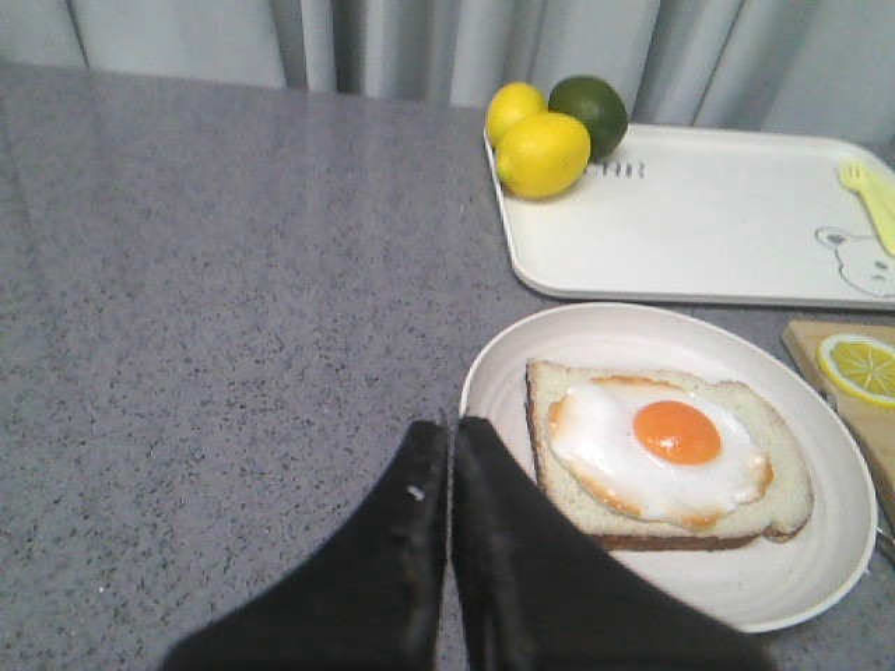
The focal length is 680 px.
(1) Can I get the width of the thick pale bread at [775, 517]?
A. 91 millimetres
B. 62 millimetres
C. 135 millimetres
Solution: C
